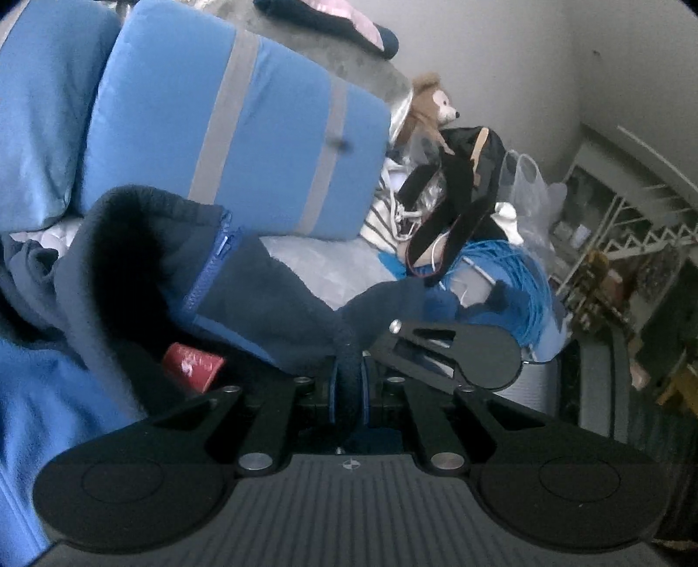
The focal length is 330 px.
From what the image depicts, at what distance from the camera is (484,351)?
0.185 m

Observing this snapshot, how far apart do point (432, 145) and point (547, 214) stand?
0.570 m

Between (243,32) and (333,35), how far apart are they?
0.821ft

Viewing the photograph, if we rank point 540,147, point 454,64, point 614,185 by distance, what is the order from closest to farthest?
point 454,64 < point 540,147 < point 614,185

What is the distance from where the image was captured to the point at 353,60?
613mm

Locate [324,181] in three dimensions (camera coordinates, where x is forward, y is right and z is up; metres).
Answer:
(0.581, -0.049, 0.202)

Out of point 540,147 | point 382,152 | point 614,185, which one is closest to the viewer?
point 382,152

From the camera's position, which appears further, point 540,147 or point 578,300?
point 578,300

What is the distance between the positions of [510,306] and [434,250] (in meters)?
0.212

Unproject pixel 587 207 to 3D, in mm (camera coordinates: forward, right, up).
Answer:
(3363, 3137, 1091)

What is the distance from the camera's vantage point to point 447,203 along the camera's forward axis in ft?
2.452

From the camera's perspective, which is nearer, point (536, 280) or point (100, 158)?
point (100, 158)

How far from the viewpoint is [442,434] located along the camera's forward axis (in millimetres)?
69

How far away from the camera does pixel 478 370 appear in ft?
0.591

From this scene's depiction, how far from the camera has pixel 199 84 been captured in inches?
13.41

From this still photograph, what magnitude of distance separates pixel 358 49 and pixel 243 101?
14.81 inches

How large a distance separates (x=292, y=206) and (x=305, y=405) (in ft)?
1.664

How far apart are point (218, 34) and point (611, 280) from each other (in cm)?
405.5

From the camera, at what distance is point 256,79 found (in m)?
0.398

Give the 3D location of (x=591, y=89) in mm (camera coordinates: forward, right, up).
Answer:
(2020, 2328, 1946)

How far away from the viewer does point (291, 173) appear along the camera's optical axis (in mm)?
519

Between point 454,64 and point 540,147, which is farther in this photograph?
point 540,147

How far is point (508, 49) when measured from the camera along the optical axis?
3.672 ft
